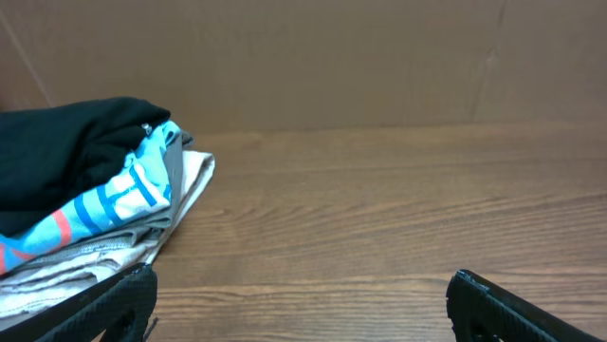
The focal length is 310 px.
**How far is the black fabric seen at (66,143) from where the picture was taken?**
31.5 centimetres.

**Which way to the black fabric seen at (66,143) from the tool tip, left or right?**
Left, that's it.

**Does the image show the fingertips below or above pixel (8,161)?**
In the image, the fingertips are below pixel (8,161).

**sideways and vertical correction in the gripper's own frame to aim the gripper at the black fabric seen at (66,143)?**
It's 24.7 centimetres left and 4.0 centimetres down.

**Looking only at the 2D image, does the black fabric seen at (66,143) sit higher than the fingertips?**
Yes.

